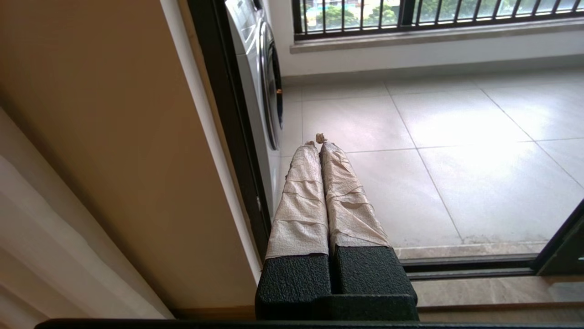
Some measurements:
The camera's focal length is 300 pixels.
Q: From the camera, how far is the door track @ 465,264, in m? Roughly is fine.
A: Around 1.06 metres.
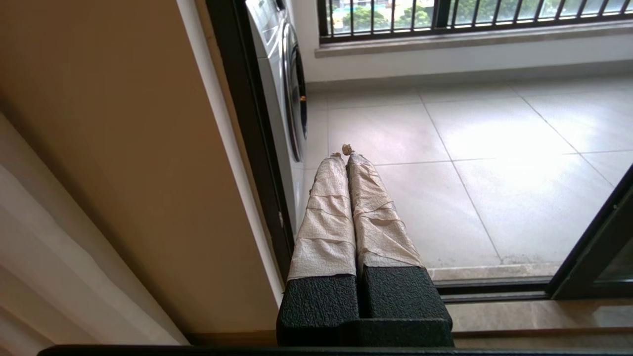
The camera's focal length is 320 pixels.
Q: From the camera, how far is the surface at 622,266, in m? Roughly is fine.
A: Around 0.94 metres.
